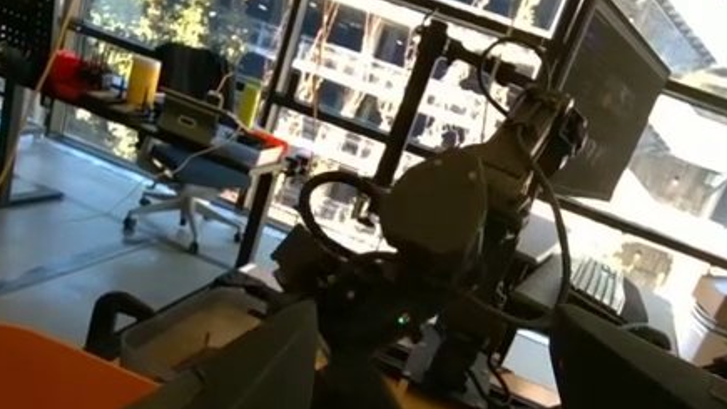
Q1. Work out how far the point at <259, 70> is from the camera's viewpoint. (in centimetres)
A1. Depth: 369 centimetres.

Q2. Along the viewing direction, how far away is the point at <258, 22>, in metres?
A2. About 3.65 metres.

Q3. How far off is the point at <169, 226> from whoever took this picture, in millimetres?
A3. It's roughly 3288 millimetres from the lens.

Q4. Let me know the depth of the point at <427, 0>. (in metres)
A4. I'd say 3.47 metres.

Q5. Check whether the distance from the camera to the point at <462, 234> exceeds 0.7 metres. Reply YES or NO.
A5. NO

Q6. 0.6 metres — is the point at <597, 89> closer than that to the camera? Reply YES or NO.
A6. NO

